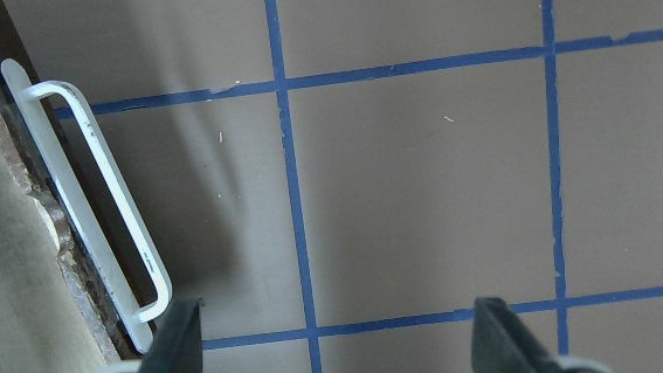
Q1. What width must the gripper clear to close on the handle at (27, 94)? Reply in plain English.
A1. My estimate is 3.7 cm.

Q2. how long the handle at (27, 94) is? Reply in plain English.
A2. around 16.5 cm

